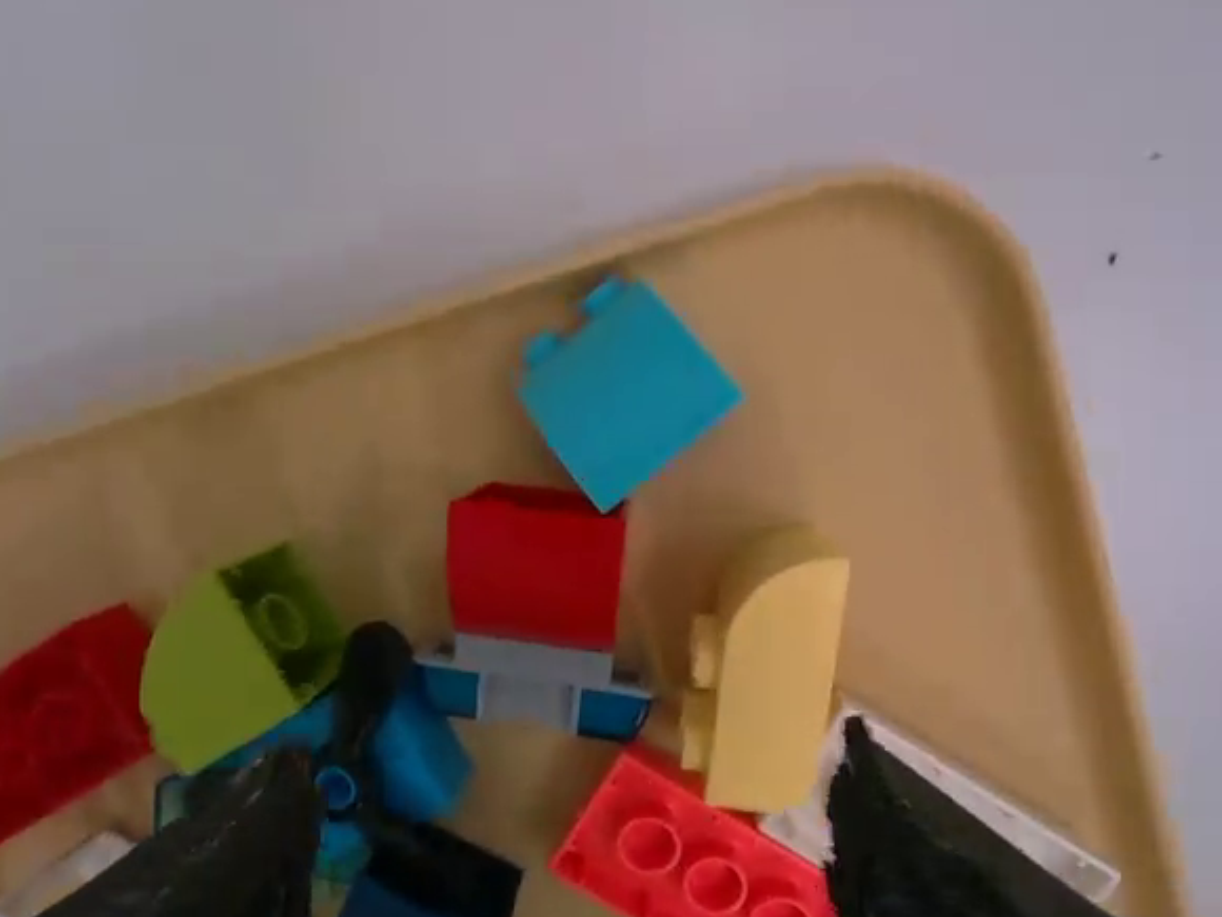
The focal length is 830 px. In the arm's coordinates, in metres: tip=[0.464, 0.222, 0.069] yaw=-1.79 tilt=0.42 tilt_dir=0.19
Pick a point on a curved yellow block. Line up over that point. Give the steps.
Curved yellow block: pixel (780, 671)
Spot straight below the gripper: (638, 615)
Error right in the image: about 0.028 m
Error up in the image: about -0.002 m
Image right, in the arm's axes = (cos(yaw), sin(yaw)) = (cos(-1.79), sin(-1.79)) = (-0.217, -0.976)
Image up, in the arm's axes = (-sin(yaw), cos(yaw)) = (0.976, -0.217)
Move = error right * image right + error up * image up = 0.028 * (-0.217, -0.976) + (-0.002) * (0.976, -0.217) = (-0.008, -0.027) m
Target = tip + move = (0.464, 0.222) + (-0.008, -0.027) = (0.456, 0.195) m
Length of the move = sqrt((-0.008)^2 + (-0.027)^2) = 0.028 m
Lined up before the move (within 0.02 m)? 0.028 >= 0.02, so no
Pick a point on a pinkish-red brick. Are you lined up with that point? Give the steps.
Pinkish-red brick: pixel (706, 871)
Spot straight below the gripper: (638, 615)
Error right in the image: about 0.015 m
Error up in the image: about -0.053 m
Image right, in the arm's axes = (cos(yaw), sin(yaw)) = (cos(-1.79), sin(-1.79)) = (-0.217, -0.976)
Image up, in the arm's axes = (-sin(yaw), cos(yaw)) = (0.976, -0.217)
Move = error right * image right + error up * image up = 0.015 * (-0.217, -0.976) + (-0.053) * (0.976, -0.217) = (-0.055, -0.003) m
Target = tip + move = (0.464, 0.222) + (-0.055, -0.003) = (0.409, 0.219) m
Length of the move = sqrt((-0.055)^2 + (-0.003)^2) = 0.055 m
Lined up (within 0.02 m)? 0.055 >= 0.02, so no
